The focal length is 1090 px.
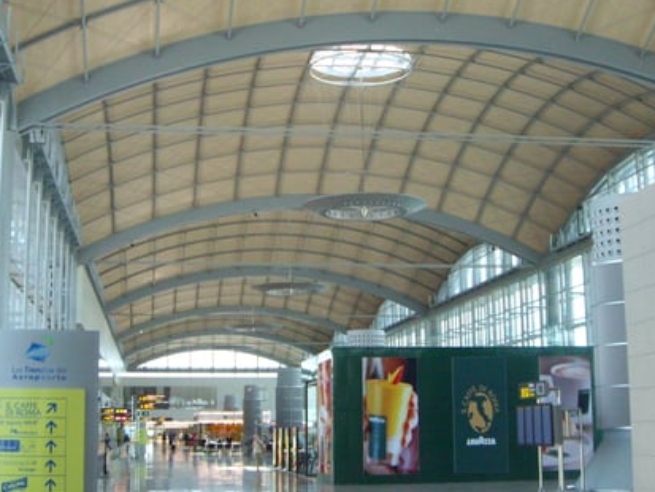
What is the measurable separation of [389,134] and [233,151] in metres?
14.7

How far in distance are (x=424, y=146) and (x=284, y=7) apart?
2126cm

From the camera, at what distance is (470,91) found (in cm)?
4959

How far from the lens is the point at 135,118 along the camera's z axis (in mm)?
46950

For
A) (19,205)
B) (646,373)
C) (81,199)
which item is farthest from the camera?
(81,199)

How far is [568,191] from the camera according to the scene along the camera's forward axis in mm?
58692

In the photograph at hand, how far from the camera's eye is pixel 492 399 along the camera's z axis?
42001mm

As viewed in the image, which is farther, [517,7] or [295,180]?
[295,180]

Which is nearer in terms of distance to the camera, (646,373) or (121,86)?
(646,373)

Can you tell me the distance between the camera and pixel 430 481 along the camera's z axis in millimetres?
40777

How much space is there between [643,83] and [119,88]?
740 inches

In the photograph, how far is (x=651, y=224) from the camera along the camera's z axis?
65.9 ft

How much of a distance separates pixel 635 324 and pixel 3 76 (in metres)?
19.0

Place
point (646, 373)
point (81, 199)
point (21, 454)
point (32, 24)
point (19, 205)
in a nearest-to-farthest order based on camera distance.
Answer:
point (21, 454) → point (646, 373) → point (32, 24) → point (19, 205) → point (81, 199)

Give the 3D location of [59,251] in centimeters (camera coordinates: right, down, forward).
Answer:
(-1267, 26, 5111)

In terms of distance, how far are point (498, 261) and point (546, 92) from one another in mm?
23053

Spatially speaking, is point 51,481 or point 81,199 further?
point 81,199

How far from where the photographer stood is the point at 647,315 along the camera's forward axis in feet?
66.3

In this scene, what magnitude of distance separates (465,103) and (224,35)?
16.9 m

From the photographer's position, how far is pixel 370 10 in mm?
37467

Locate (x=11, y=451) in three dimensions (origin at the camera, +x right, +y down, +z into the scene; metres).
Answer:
(-3.20, 2.08, 11.00)

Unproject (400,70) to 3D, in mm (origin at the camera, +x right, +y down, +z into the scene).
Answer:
(3150, -7573, 46798)

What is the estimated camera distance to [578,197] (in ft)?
193
